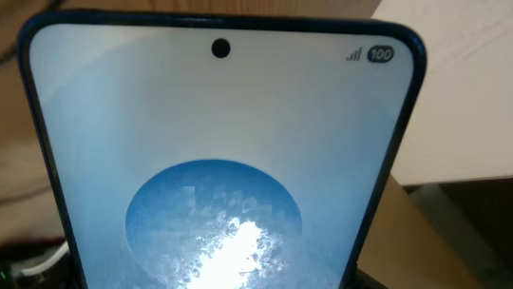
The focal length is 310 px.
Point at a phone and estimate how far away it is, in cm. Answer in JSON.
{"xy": [220, 120], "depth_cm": 6.4}
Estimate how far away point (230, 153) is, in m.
0.068
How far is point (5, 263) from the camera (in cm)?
47.5
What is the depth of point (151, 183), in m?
0.072
